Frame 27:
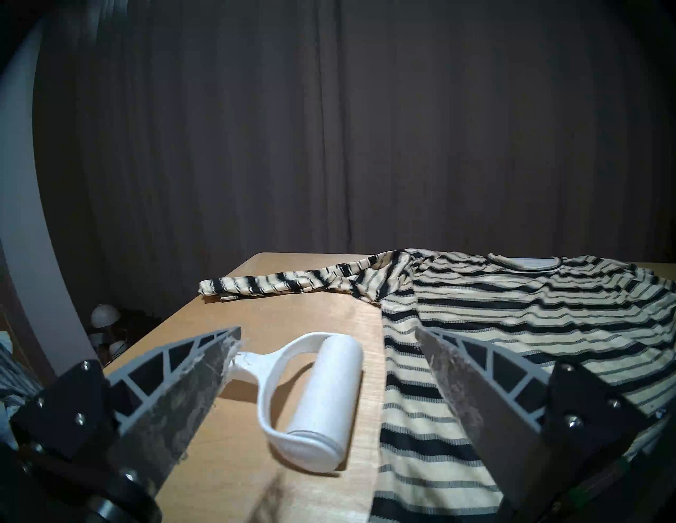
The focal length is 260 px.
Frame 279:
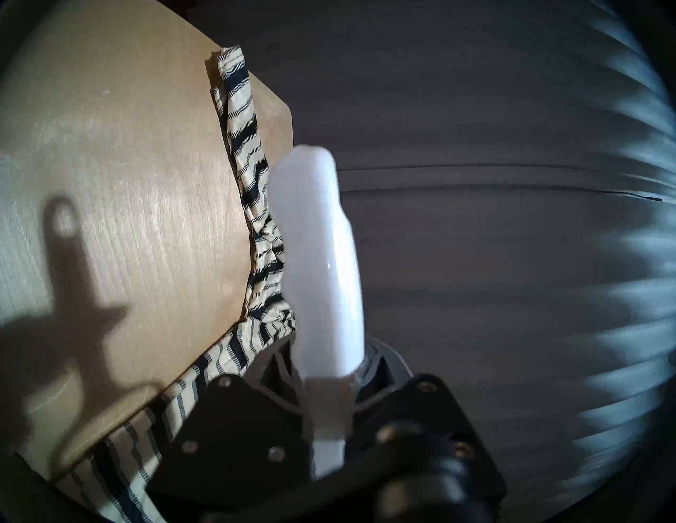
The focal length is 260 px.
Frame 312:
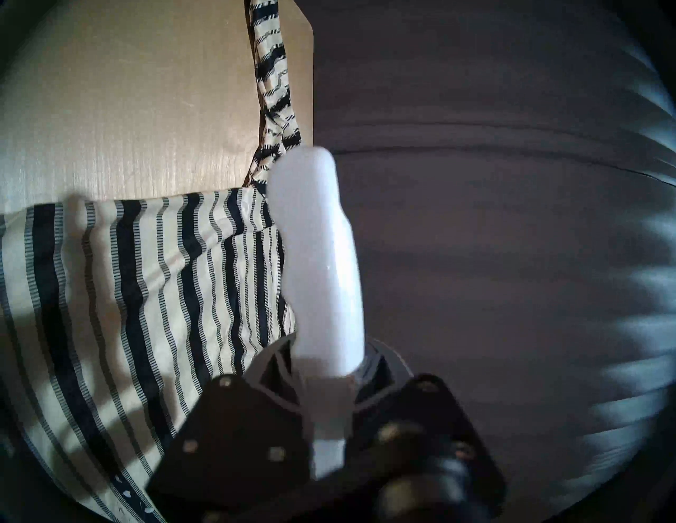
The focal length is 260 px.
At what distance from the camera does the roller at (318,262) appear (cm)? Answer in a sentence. Measured from the camera, the roller at (318,262) is 8.0 cm away.
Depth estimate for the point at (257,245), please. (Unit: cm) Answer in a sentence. In camera coordinates, the point at (257,245) has a depth of 31.0 cm.
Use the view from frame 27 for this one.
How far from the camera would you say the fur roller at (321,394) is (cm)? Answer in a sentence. Measured from the camera, the fur roller at (321,394) is 18.3 cm away.
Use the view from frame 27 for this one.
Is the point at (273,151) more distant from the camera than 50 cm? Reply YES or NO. YES
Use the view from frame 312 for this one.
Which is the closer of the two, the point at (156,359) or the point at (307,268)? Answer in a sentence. Between the point at (156,359) and the point at (307,268), the one that comes first in depth is the point at (307,268).
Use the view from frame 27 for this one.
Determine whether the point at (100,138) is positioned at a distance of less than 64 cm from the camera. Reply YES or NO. NO
